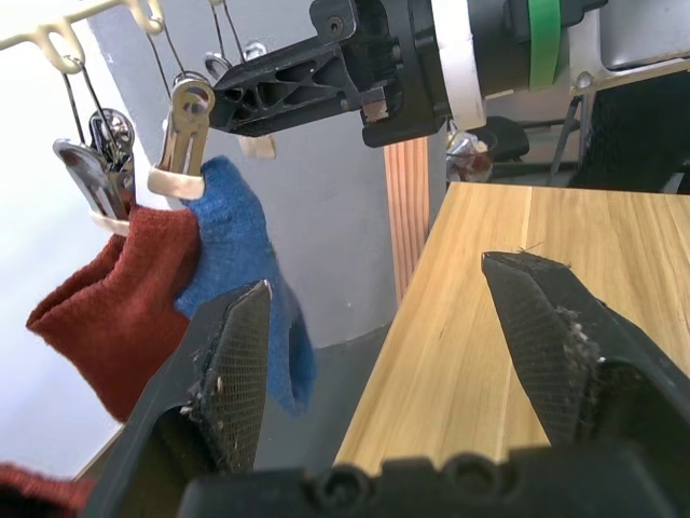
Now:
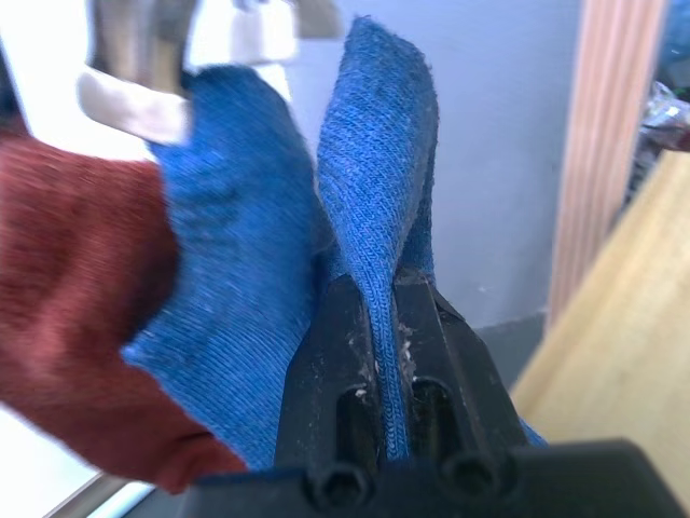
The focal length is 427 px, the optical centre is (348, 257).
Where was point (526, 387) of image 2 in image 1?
[386, 355]
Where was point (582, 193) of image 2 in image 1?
[403, 218]
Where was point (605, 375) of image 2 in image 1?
[431, 335]
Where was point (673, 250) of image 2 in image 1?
[462, 249]
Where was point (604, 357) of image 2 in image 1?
[429, 325]
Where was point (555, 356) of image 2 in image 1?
[401, 331]
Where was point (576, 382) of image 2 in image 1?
[415, 344]
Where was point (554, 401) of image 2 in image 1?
[404, 359]
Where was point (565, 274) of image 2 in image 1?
[403, 277]
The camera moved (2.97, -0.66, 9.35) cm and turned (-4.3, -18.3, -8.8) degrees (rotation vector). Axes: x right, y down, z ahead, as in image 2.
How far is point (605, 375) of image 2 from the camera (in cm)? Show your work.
Match in image 1: (431, 335)
Lens distortion: small
Corrected for the turn = (431, 335) rotated by (4.3, 18.3, 8.8) degrees = (572, 334)
Parallax in y = 334 - 375 = -41 px
Pixels from centre = 334 - 257 = 77 px
Depth = (focal length × move down - pixels from centre × move ahead) / parallax = (427 × (-0.66) - 77 × 9.35) / (-41) = (-281.82 - 719.95) / (-41) = -1001.77 / (-41) = 24.4 cm
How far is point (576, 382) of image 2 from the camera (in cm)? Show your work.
Match in image 1: (415, 344)
Lens distortion: small
Corrected for the turn = (415, 344) rotated by (4.3, 18.3, 8.8) degrees = (551, 339)
Parallax in y = 339 - 382 = -43 px
Pixels from centre = 339 - 257 = 82 px
Depth = (focal length × move down - pixels from centre × move ahead) / parallax = (427 × (-0.66) - 82 × 9.35) / (-43) = (-281.82 - 766.7) / (-43) = -1048.52 / (-43) = 24.4 cm
